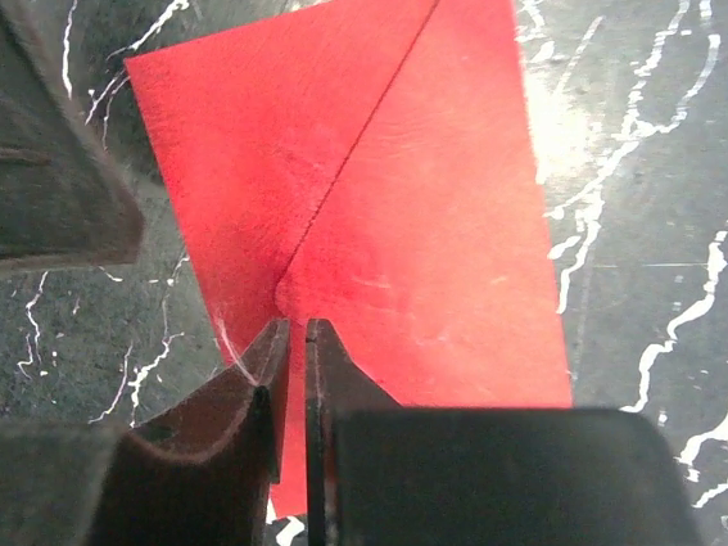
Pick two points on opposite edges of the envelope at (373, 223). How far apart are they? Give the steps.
True size ≈ 10.8 cm
Edge pixels: (196, 273), (534, 179)
Size in pixels = √((534 - 196)² + (273 - 179)²) = 351 px
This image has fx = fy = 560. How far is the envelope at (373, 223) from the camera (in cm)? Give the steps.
Depth = focal length × true size / size in pixels = 560 × 10.8 / 351 = 17.2 cm
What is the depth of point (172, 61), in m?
0.159
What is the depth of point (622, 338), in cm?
18.3
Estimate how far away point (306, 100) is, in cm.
16.1
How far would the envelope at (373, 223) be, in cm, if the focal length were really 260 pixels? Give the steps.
Depth = focal length × true size / size in pixels = 260 × 10.8 / 351 = 8.0 cm
